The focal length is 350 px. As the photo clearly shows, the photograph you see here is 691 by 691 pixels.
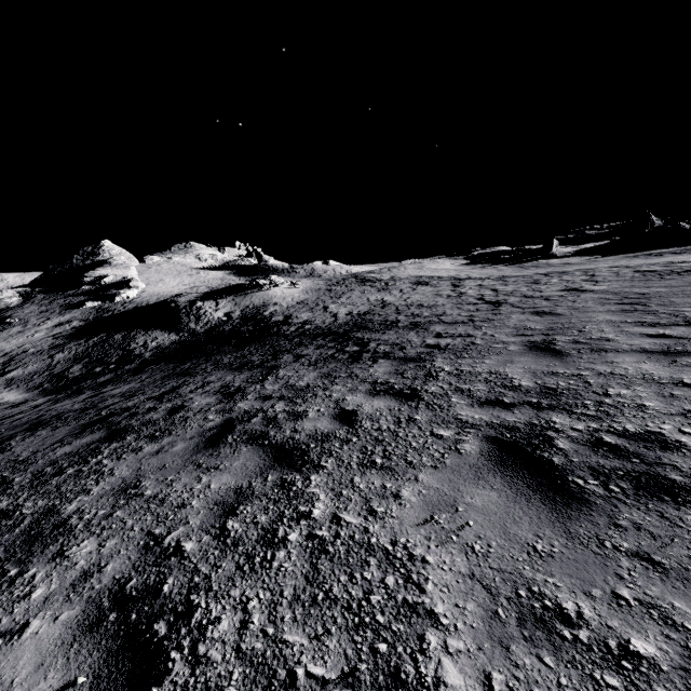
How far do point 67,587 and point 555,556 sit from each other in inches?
134

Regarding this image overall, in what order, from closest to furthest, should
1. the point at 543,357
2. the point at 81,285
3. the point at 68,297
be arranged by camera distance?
1. the point at 543,357
2. the point at 68,297
3. the point at 81,285

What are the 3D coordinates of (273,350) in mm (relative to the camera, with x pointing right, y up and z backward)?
(-2702, -183, -13000)

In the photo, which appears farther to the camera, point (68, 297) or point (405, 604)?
point (68, 297)

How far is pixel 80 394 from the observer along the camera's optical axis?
45.6ft

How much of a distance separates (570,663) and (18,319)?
5840 cm

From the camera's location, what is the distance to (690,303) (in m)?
8.37

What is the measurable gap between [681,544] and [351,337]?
10.4m

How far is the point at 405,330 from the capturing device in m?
11.1

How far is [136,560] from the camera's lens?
2709mm

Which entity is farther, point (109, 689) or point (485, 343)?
point (485, 343)

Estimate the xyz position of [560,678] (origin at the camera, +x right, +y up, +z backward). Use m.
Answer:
(0.93, -1.44, -1.50)

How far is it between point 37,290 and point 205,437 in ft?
230

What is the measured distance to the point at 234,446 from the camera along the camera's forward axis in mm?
4559

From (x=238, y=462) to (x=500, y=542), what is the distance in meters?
2.91

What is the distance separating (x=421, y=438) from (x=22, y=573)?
3.72 metres

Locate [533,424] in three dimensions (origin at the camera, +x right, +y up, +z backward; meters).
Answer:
(2.04, -0.86, -3.74)

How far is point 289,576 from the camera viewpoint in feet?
7.54

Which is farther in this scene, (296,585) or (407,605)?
(296,585)

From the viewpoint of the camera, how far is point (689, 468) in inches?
105

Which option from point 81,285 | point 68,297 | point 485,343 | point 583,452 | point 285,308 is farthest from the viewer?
point 81,285

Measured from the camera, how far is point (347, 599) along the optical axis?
2051 millimetres

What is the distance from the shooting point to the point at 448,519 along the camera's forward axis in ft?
8.38
